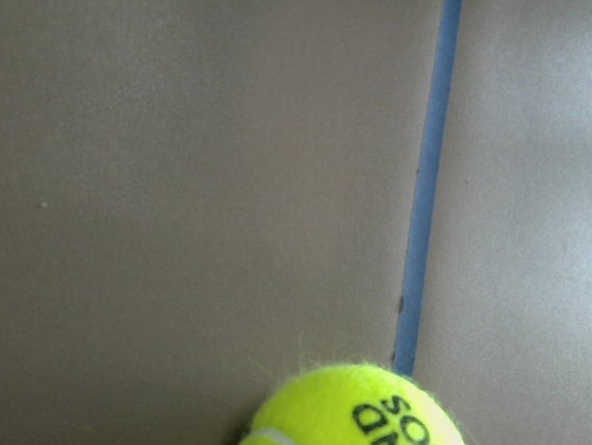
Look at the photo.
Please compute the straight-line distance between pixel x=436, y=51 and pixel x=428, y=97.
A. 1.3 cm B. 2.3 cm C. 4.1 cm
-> B
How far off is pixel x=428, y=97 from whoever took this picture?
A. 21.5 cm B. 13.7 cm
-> A
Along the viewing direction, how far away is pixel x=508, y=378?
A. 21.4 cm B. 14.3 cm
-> A
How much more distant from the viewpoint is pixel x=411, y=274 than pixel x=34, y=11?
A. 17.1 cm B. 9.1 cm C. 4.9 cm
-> C
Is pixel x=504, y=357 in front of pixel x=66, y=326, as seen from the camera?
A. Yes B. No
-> B
